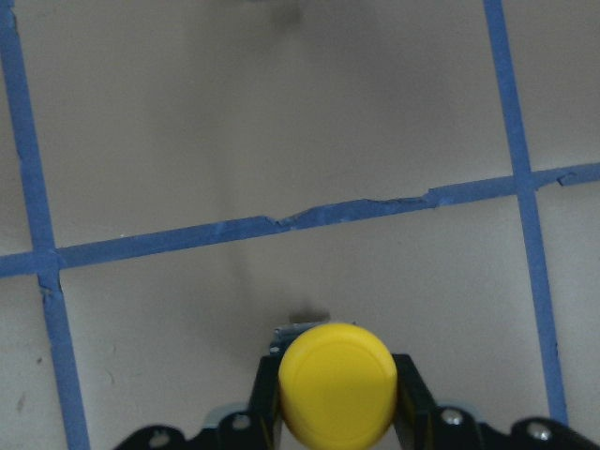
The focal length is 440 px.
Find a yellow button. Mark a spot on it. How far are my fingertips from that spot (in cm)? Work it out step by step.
Where the fingertips would meet: pixel (333, 382), depth ≈ 16.0 cm
Yellow button: pixel (338, 377), depth ≈ 14.0 cm
Forward = object depth - fingertip depth = 14.0 - 16.0 = -2.0 cm
Right of the fingertips ≈ 0.0 cm
Down from the fingertips ≈ -0.9 cm
Distance = sqrt(forward^2 + right^2 + down^2) = sqrt((-2.0)^2 + 0.0^2 + (-0.9)^2) = 2.2 cm
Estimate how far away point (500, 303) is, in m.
0.223
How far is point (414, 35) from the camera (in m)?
0.218
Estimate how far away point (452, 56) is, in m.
0.219
